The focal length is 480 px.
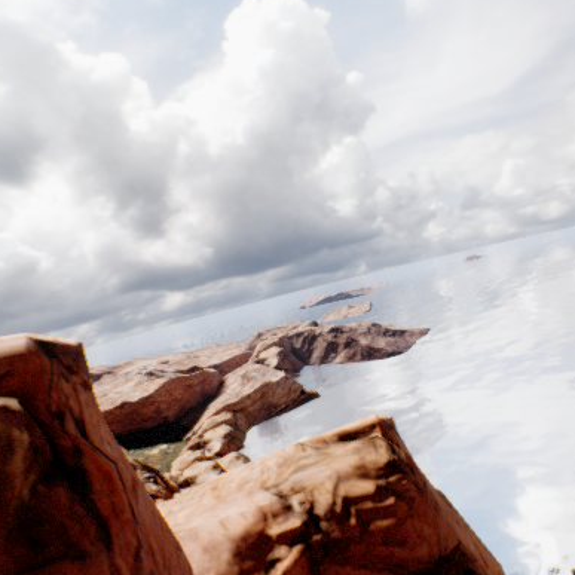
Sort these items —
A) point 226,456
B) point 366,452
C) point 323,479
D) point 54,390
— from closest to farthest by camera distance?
point 54,390 < point 323,479 < point 366,452 < point 226,456

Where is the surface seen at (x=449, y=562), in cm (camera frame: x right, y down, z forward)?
(662, 1123, 1798)

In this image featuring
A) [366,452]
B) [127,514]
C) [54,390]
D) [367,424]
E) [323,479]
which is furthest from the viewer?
[367,424]

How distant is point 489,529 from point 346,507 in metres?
31.6

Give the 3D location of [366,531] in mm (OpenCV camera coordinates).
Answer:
(3099, 9442, 17513)

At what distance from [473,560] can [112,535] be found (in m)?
19.1

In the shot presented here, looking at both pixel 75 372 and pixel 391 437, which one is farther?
pixel 391 437

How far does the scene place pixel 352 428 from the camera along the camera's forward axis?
23.8m

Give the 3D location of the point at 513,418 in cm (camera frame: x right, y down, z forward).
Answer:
(3214, 1871, 6267)

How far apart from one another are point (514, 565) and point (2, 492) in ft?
142

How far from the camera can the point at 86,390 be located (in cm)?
872

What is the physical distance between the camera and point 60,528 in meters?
5.02

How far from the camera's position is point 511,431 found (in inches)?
2322

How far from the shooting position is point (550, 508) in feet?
136

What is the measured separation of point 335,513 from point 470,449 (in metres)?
46.8

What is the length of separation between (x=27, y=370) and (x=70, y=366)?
5.55 feet

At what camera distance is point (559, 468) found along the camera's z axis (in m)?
47.3

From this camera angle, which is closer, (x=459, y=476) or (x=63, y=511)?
(x=63, y=511)

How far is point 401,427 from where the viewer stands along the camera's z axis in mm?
71112

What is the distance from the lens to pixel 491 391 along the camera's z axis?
7489cm

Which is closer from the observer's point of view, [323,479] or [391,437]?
[323,479]

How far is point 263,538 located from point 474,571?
8.44 meters

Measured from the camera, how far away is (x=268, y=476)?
69.1ft
